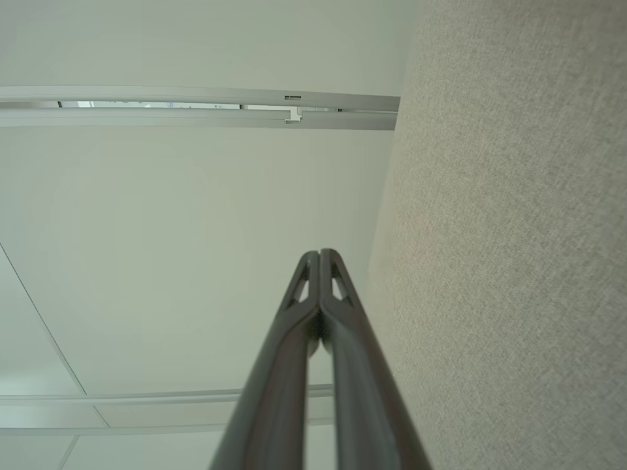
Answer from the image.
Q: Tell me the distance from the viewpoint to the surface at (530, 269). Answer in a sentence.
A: The estimated depth of the surface at (530, 269) from the camera is 0.165 m.
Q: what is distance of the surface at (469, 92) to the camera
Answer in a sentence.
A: The image puts the surface at (469, 92) at a depth of 0.216 m.
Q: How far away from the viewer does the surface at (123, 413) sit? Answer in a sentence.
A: The image puts the surface at (123, 413) at a depth of 1.067 m.
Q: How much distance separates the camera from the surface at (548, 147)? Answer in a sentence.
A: The surface at (548, 147) has a depth from the camera of 0.153 m.
